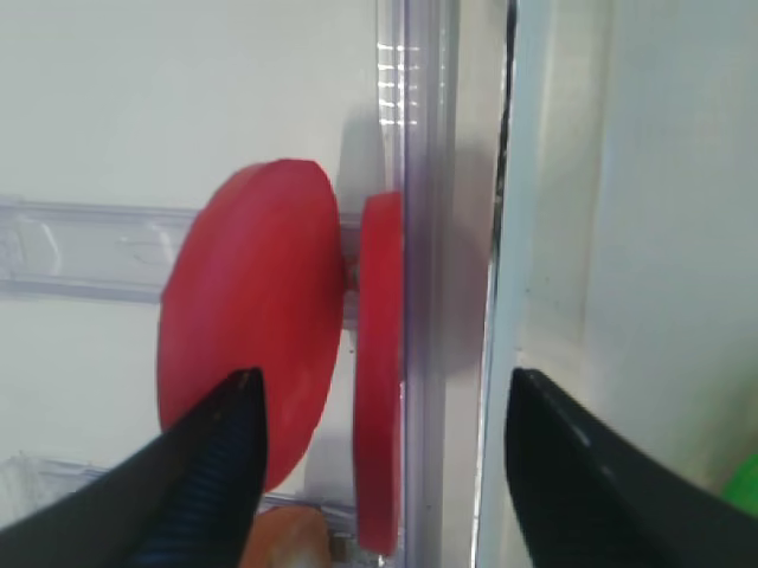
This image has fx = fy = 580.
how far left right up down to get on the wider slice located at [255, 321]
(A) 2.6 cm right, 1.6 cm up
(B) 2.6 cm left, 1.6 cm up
B
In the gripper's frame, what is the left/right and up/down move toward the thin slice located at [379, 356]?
0.1 cm left, 1.6 cm up
